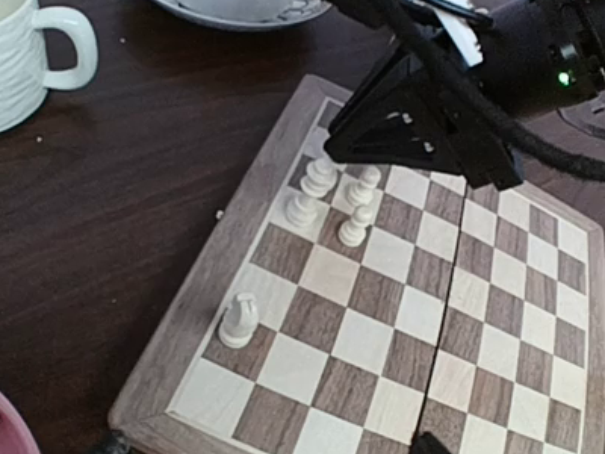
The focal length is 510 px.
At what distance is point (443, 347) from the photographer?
284 millimetres

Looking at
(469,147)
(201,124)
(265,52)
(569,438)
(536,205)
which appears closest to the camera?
(469,147)

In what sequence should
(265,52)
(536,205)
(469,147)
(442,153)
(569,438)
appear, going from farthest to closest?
(265,52) > (536,205) > (569,438) > (442,153) > (469,147)

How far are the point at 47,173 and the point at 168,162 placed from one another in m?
0.08

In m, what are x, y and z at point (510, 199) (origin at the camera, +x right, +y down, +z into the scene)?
(0.161, -0.020, 0.372)

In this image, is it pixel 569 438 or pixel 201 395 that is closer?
pixel 201 395

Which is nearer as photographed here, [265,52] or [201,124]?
[201,124]

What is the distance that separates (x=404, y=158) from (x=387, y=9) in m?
0.09

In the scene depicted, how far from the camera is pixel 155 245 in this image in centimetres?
29.4

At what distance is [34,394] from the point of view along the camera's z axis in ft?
0.74

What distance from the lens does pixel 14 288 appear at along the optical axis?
25.1cm

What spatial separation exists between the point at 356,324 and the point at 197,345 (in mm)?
87

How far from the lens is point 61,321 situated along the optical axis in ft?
0.82

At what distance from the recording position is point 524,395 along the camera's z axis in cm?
28.1

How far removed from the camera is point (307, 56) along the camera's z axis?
433 mm

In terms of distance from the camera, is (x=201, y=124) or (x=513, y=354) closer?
(x=513, y=354)

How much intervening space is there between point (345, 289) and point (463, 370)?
85mm

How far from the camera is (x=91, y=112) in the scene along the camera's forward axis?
331 mm

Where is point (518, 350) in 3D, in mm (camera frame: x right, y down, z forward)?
(137, 79, 298)

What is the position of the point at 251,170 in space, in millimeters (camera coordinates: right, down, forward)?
(-31, -35, 314)

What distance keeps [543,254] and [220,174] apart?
242mm

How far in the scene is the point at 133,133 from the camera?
33.3cm

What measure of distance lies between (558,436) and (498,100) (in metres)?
0.21
